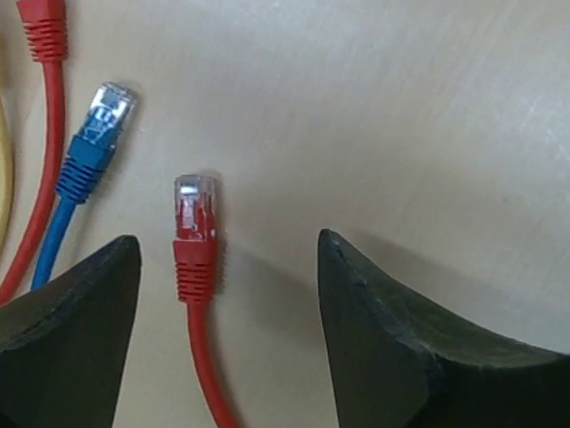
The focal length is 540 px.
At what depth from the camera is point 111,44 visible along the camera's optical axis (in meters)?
0.18

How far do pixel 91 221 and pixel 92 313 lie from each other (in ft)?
0.32

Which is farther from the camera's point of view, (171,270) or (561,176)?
(171,270)

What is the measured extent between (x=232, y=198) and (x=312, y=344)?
55 mm

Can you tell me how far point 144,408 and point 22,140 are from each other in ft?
0.36

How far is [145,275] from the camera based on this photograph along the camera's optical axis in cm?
19.1

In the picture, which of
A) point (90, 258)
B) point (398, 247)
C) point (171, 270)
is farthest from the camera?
point (171, 270)

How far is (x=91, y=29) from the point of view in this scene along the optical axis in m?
0.18

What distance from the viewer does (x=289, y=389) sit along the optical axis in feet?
0.60

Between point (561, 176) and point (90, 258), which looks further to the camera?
point (561, 176)

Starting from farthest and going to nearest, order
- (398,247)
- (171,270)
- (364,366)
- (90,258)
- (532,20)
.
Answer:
(171,270), (398,247), (532,20), (90,258), (364,366)

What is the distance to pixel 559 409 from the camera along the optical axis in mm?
44

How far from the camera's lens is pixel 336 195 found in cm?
16.9

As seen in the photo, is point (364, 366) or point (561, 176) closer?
point (364, 366)

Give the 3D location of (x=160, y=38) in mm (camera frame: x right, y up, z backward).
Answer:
(-42, 59, -175)

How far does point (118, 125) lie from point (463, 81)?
112mm

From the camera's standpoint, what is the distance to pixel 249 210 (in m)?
0.18

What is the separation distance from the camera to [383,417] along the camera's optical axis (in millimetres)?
84

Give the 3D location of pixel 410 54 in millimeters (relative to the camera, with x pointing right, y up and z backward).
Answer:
(37, 47, -156)

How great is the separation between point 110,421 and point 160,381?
0.261 feet

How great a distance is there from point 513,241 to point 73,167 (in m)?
0.14

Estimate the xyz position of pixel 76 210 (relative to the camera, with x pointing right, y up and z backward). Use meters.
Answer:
(-0.078, 0.001, -0.195)

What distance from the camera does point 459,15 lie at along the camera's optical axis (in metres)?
0.15
